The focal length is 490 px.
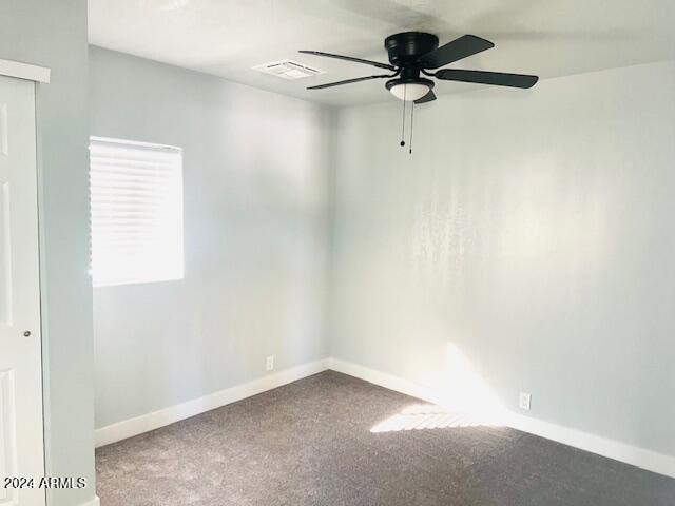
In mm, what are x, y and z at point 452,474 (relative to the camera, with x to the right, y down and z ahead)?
(711, 1367, 2986)

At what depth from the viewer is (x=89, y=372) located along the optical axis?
2377mm

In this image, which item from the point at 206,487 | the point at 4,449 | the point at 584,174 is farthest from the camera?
the point at 584,174

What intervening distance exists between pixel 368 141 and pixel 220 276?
1833 mm

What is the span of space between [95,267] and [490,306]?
284 cm

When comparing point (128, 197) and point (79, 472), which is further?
point (128, 197)

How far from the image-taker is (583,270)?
131 inches

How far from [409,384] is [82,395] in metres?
2.74

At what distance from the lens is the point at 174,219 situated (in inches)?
139

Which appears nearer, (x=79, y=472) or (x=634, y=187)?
(x=79, y=472)

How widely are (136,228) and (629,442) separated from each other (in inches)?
141

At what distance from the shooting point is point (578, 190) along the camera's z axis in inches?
131

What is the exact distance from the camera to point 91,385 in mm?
2385

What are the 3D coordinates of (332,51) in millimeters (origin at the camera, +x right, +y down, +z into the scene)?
(-29, -1218, 2924)

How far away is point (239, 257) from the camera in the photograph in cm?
397

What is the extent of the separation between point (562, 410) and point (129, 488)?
2.88 m

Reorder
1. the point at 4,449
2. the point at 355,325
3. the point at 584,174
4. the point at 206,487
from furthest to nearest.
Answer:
the point at 355,325, the point at 584,174, the point at 206,487, the point at 4,449

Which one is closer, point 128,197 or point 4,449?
point 4,449

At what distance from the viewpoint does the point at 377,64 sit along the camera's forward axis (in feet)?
7.82

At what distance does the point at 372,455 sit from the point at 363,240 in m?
2.02

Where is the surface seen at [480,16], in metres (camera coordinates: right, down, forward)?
(0.68, -1.13, 2.32)

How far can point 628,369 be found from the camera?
10.4ft

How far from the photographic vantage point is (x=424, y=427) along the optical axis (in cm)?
365
